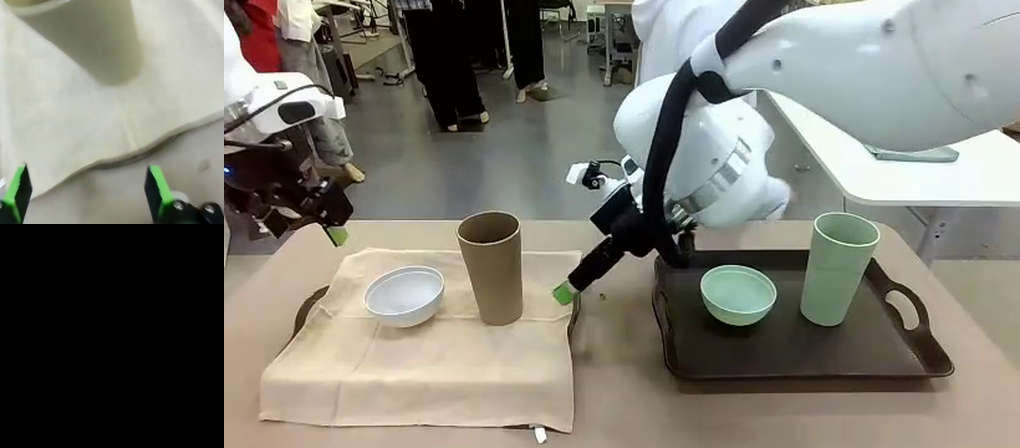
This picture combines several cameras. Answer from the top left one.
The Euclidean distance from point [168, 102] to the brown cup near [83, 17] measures 13 cm.
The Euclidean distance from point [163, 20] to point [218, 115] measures 13 cm.
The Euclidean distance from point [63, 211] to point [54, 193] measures 3 cm.
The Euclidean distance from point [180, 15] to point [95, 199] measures 24 cm.
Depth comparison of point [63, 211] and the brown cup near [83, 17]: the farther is point [63, 211].
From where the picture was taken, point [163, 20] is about 24 cm away.
